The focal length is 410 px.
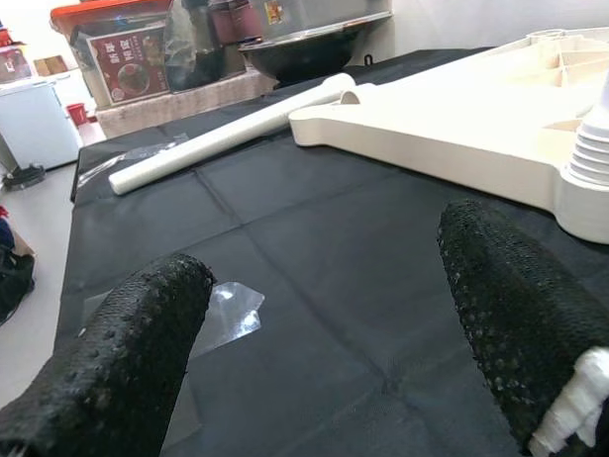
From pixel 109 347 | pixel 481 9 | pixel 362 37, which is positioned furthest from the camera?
pixel 362 37

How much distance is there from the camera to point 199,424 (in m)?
0.181

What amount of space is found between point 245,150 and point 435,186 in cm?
27.8

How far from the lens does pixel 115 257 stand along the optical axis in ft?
1.130

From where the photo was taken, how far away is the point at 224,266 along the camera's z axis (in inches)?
11.71

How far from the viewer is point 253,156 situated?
0.509 meters

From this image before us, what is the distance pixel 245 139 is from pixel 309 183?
0.630 ft

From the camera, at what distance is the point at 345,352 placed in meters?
0.203

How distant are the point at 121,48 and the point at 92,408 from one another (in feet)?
4.418

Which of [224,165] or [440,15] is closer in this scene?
[224,165]

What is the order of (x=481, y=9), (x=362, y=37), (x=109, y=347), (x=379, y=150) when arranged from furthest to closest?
(x=362, y=37) > (x=481, y=9) > (x=379, y=150) > (x=109, y=347)

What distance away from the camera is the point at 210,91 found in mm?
1264

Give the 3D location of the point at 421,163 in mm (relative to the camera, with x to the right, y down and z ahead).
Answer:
(104, -58, 358)

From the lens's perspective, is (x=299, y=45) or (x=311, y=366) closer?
(x=311, y=366)

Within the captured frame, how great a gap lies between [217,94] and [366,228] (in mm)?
1101

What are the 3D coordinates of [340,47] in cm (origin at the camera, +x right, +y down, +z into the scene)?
(9.2, -46.5, 103.7)

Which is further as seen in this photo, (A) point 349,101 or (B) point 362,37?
(B) point 362,37

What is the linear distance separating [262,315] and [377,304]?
6.8 centimetres

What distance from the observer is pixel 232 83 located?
1.275 m

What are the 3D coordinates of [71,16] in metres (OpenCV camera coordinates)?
(-0.643, -0.587, 1.112)

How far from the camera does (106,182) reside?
529 mm

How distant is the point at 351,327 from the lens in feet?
0.714

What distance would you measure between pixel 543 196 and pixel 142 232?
13.04 inches
